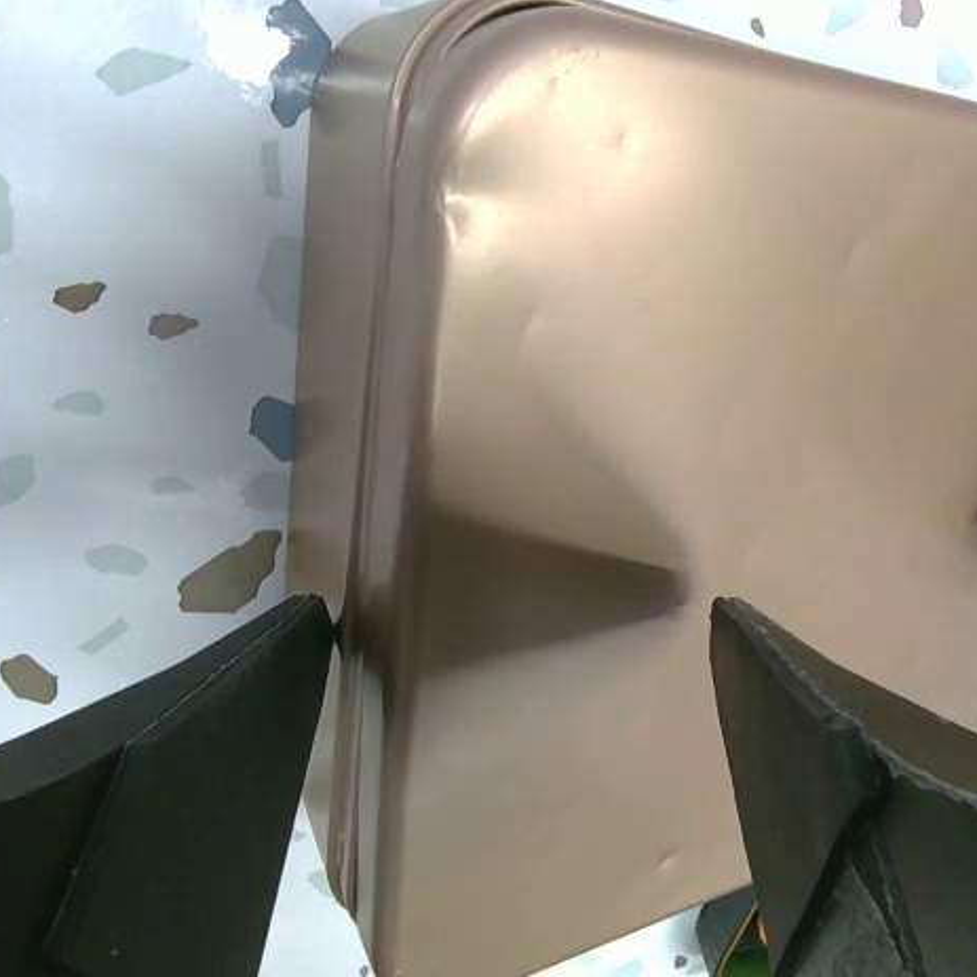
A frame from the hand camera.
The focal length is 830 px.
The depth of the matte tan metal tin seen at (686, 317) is 13 centimetres.
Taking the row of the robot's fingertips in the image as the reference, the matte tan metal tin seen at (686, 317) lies above it.
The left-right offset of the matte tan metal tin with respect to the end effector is 3 centimetres to the right.
